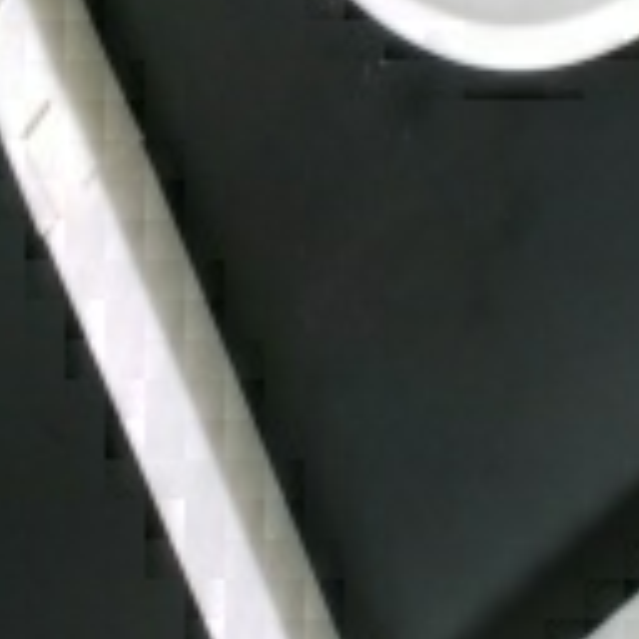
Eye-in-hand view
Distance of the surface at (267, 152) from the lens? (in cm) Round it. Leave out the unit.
24
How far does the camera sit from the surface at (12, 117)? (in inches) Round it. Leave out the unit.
9
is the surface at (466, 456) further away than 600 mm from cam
no
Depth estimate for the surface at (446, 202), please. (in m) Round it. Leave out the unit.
0.23
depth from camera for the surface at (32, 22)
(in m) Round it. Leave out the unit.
0.22
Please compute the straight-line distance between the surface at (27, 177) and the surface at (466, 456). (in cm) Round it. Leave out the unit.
14
